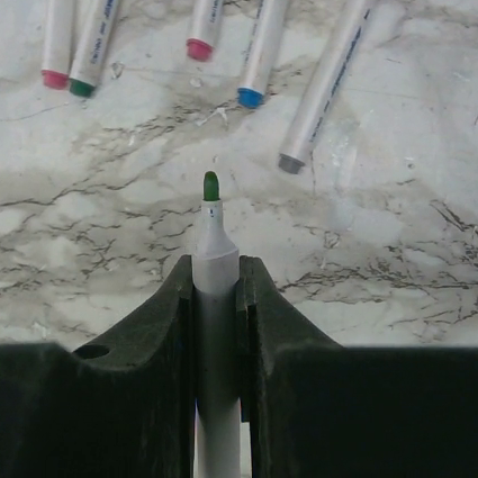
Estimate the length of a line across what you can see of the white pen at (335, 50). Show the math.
True size ≈ 1.3 cm
Edge pixels: (326, 46), (351, 57)
Apparent size = √((351 − 326)² + (57 − 46)²) = 27 px
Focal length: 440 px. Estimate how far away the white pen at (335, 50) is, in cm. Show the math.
Depth = focal length × true size / apparent size = 440 × 1.3 / 27 = 21.2 cm
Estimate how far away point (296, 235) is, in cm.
21.9
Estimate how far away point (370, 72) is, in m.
0.209
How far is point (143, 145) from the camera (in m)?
0.224
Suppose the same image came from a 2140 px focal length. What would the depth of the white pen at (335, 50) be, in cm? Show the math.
Depth = focal length × true size / apparent size = 2140 × 1.3 / 27 = 103.0 cm
